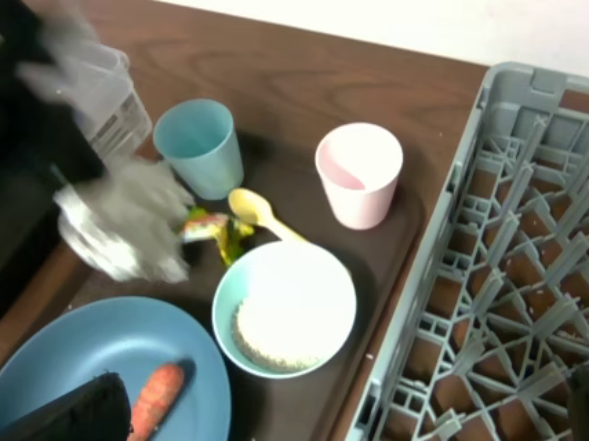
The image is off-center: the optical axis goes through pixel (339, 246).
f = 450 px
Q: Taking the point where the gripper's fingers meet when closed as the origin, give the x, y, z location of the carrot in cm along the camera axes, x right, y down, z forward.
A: (-14.3, 8.0, 27.3)
